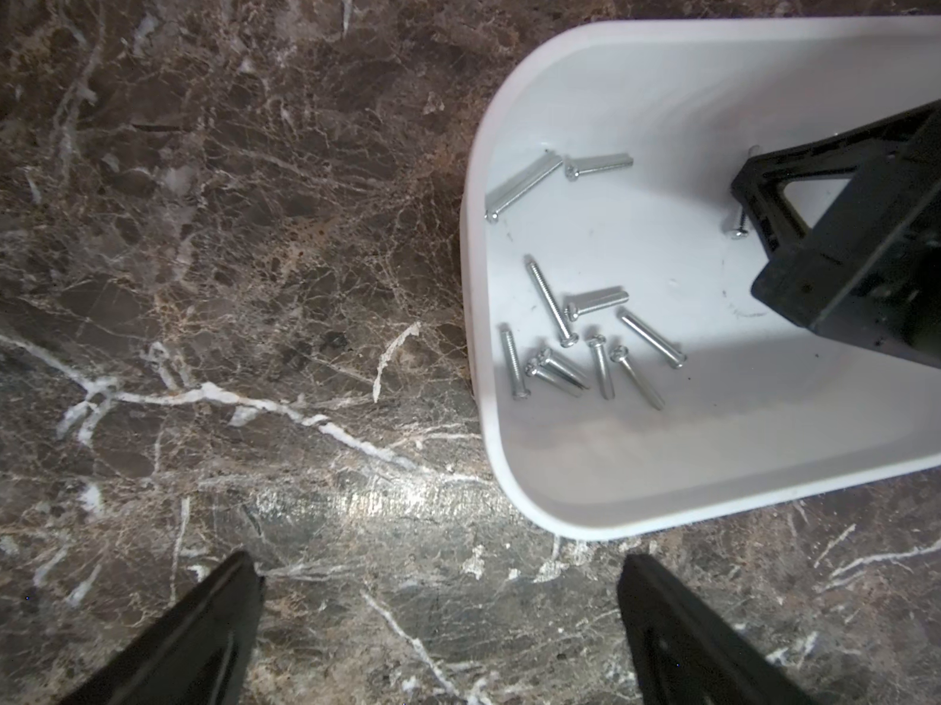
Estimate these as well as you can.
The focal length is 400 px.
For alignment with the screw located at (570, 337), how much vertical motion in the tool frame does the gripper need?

The screw located at (570, 337) is 0.6 cm up.

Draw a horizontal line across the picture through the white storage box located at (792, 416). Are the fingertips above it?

No.

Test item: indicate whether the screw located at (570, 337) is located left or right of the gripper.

Confirmed: right.

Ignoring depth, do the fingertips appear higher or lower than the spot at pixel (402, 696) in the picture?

The fingertips are higher in the picture.

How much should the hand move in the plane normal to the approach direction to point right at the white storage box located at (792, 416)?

The gripper should go 19.2 cm right and 4.2 cm down.

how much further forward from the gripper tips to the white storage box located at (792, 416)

11.6 cm ahead.

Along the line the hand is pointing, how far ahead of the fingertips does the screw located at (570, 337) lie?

Around 11.1 cm to go.

